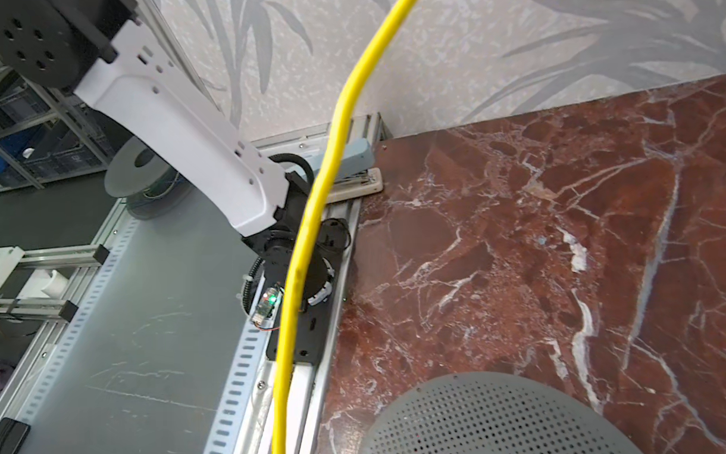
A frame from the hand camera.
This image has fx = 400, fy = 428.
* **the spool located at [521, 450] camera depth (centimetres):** 30
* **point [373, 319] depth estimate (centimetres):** 47
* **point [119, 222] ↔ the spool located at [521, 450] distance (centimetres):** 79
